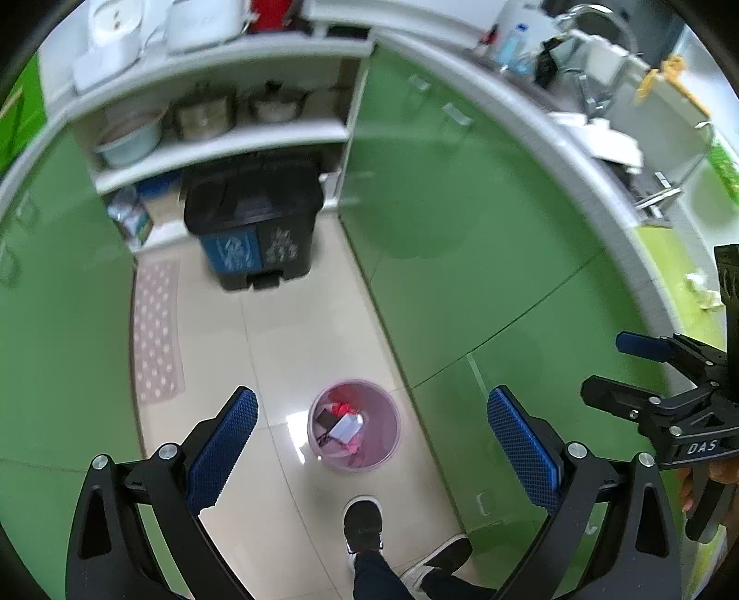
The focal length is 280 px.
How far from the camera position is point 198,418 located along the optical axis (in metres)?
0.727

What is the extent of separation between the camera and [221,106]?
63.7 cm

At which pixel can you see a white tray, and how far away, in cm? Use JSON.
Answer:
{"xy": [348, 427], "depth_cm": 73.9}

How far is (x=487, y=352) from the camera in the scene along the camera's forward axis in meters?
0.493

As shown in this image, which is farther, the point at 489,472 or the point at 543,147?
the point at 489,472

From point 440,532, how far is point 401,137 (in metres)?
1.150

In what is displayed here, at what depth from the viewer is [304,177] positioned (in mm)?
761

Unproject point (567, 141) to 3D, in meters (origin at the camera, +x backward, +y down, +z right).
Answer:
(-0.274, -0.241, 0.274)

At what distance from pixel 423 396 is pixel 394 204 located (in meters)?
0.539

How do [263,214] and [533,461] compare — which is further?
[263,214]

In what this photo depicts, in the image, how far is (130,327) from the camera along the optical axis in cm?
76.3

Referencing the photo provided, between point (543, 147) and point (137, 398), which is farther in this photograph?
point (137, 398)

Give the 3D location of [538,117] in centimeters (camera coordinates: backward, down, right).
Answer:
(-28.7, -28.3, 24.0)

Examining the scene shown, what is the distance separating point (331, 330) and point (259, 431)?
41.7 centimetres

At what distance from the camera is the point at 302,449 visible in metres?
0.765

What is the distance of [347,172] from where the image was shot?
94.6cm

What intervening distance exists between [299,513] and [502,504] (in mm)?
570

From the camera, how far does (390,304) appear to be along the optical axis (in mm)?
869
